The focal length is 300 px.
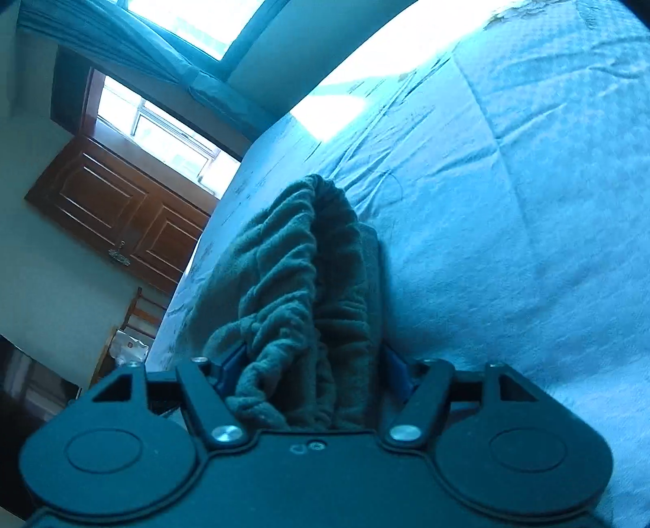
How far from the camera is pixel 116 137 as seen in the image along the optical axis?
200.0 centimetres

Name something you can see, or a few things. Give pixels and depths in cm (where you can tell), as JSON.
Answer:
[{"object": "brown wooden door", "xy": [122, 211], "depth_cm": 196.5}, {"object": "window", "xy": [170, 134]}, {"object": "pants", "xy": [308, 284], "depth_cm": 11.9}]

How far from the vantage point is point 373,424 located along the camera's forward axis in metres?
0.107

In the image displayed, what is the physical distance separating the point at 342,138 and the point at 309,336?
0.976 feet

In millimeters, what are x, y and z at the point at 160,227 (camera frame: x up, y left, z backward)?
(396, 1253, -2154)

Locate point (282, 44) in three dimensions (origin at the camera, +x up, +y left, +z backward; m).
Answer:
(1.138, 0.176, -1.154)

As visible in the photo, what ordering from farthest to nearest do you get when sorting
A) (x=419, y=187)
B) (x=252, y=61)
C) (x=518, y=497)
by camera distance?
(x=252, y=61), (x=419, y=187), (x=518, y=497)

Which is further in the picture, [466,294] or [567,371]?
[466,294]

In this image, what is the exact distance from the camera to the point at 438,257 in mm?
141

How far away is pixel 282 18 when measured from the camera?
1038mm

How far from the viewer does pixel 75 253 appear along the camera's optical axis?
5.639ft

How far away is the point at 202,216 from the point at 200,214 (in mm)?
24

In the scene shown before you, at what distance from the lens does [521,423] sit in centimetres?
5.1

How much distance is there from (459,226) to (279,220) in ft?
0.296

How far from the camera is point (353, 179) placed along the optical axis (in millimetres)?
259

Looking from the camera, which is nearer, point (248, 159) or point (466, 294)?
point (466, 294)

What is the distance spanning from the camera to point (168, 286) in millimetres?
2116

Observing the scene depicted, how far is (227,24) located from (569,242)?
76.84 inches
